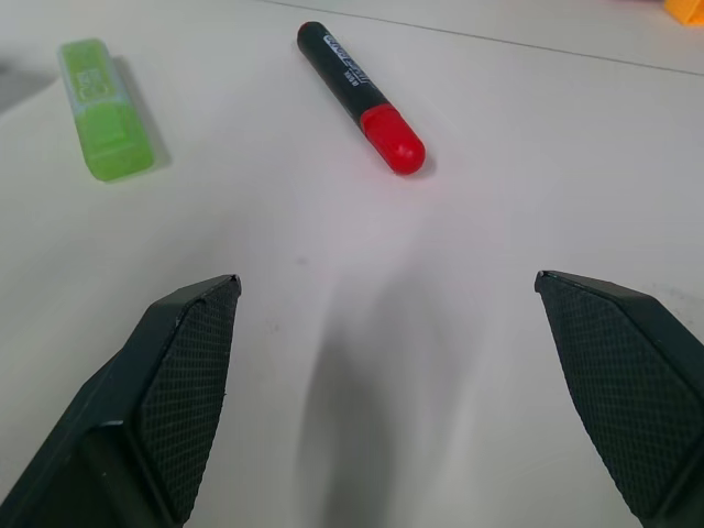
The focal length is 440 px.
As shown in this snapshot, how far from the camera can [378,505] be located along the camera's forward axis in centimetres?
10.7

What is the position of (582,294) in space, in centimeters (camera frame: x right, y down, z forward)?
(4.5, 0.6, 8.2)

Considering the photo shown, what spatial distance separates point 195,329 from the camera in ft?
0.242

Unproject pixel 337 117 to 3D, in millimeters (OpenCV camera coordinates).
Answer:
(-5, -73, 218)

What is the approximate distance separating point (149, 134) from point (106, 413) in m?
0.176

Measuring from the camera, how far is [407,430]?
11.8cm

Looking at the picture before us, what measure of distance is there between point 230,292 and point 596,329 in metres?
0.073

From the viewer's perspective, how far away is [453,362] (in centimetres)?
13.2

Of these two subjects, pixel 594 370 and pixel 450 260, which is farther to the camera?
pixel 450 260

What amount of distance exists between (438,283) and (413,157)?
0.056m

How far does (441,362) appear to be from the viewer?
0.132 meters

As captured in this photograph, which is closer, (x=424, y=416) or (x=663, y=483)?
(x=663, y=483)

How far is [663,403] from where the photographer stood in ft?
0.203

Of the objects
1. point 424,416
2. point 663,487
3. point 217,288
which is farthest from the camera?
point 424,416

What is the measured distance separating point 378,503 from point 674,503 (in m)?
0.066

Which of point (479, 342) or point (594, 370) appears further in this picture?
point (479, 342)

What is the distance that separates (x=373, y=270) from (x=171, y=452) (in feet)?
0.329

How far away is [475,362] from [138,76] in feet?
0.748

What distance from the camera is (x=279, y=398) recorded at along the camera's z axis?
0.121m

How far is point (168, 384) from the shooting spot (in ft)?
0.209

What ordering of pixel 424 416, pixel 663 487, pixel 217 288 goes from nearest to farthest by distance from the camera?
pixel 663 487 → pixel 217 288 → pixel 424 416

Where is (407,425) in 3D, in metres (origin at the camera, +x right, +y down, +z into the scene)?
(0.017, 0.045, 0.120)

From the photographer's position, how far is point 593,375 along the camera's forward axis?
0.257 feet
